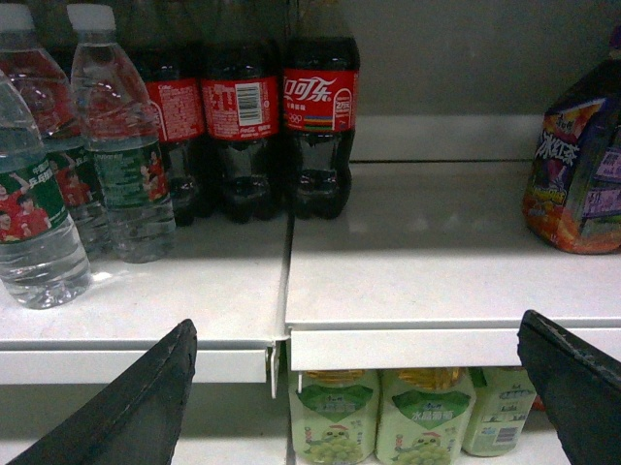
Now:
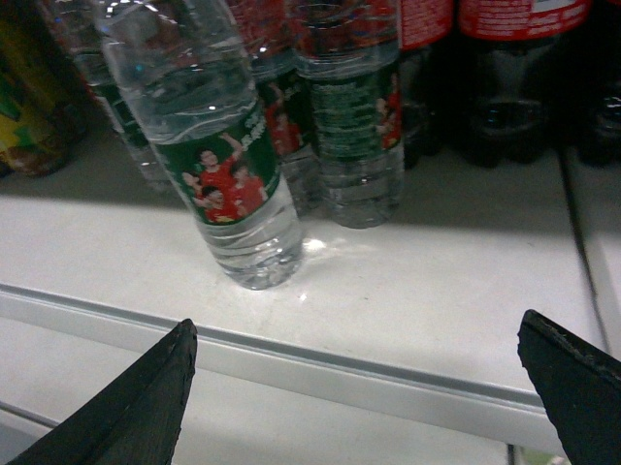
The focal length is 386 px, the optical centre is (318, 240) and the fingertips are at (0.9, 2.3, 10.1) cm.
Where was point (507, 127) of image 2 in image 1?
[247, 195]
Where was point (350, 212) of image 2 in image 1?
[131, 249]
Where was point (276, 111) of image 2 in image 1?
[68, 173]
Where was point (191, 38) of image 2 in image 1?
out of view
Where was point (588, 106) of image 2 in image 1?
[292, 182]
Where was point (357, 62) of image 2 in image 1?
[125, 141]
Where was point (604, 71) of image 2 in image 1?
[295, 162]
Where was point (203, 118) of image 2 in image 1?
out of view
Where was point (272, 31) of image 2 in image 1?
[64, 121]
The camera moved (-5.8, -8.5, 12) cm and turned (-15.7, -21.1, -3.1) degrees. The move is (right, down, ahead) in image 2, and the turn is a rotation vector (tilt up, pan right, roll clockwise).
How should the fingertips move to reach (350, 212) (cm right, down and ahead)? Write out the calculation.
Same point in image 1: (131, 249)
Lens distortion: small
Corrected for the turn = (131, 249) rotated by (15.7, 21.1, 3.1) degrees = (286, 139)
Shift in y = 139 - 212 = -73 px
Pixels from centre = 139 - 240 = -101 px
Depth = (focal length · move down - pixels from centre · move ahead) / shift = (386 · (-8.5) - (-101) · 12) / (-73) = (-3281 - (-1212)) / (-73) = -2069 / (-73) = 28.3 cm
Right of the camera = (x - centre x) · depth / focal length = (350 - 318) · 28.3 / 386 = 2.3 cm
Down from the camera = (y - centre y) · depth / focal length = (212 - 240) · 28.3 / 386 = -2.1 cm
Offset = (right, down, depth) - fingertips = (2.3, -2.1, 28.3) - (0.9, 2.3, 10.1) = (1.4, -4.4, 18.2) cm
Would the fingertips close on that exact spot? no
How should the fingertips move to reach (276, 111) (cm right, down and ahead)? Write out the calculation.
Same point in image 1: (68, 173)
Lens distortion: small
Corrected for the turn = (68, 173) rotated by (15.7, 21.1, 3.1) degrees = (232, 65)
Shift in y = 65 - 111 = -46 px
Pixels from centre = 65 - 240 = -175 px
Depth = (focal length · move down - pixels from centre · move ahead) / shift = (386 · (-8.5) - (-175) · 12) / (-46) = (-3281 - (-2100)) / (-46) = -1181 / (-46) = 25.7 cm
Right of the camera = (x - centre x) · depth / focal length = (276 - 318) · 25.7 / 386 = -2.8 cm
Down from the camera = (y - centre y) · depth / focal length = (111 - 240) · 25.7 / 386 = -8.6 cm
Offset = (right, down, depth) - fingertips = (-2.8, -8.6, 25.7) - (0.9, 2.3, 10.1) = (-3.7, -10.9, 15.6) cm
Would the fingertips close on that exact spot? no
